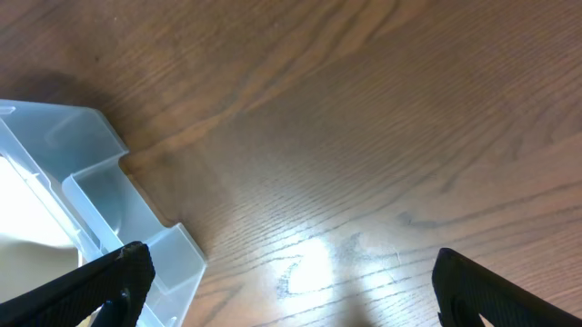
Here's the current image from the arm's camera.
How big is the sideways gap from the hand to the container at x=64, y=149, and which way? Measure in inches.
8.3 in to the left to line up with the container at x=64, y=149.
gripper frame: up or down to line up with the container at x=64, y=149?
To aim directly at the container at x=64, y=149, the end effector must shift, in its own frame, down.
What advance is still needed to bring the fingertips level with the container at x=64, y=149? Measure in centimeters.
Still 17.9 cm.
